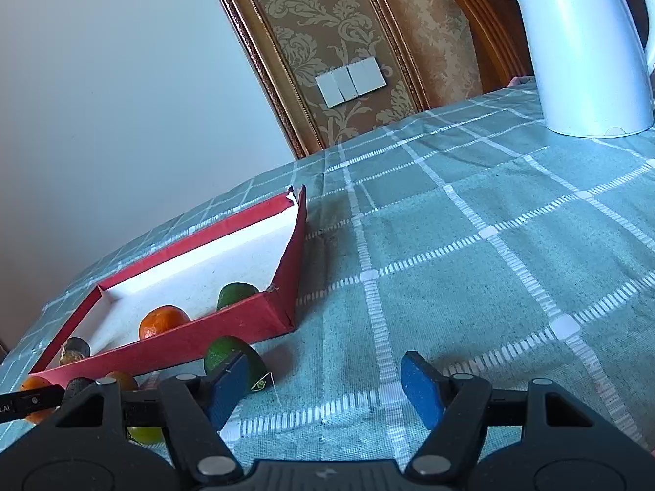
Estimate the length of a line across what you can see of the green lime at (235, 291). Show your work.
Real size ≈ 2.6 cm
Edges: (217, 299), (252, 285)
Apparent size = sqrt((252 - 217)^2 + (299 - 285)^2) = 38 px
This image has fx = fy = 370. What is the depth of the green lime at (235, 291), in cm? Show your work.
Distance from the camera = focal length * real size / apparent size = 370 * 2.6 / 38 = 25.3 cm
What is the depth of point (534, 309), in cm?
16.5
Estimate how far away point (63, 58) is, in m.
0.694
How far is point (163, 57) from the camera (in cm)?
76.7
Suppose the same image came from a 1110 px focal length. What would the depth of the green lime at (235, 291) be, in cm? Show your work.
Distance from the camera = focal length * real size / apparent size = 1110 * 2.6 / 38 = 75.9 cm
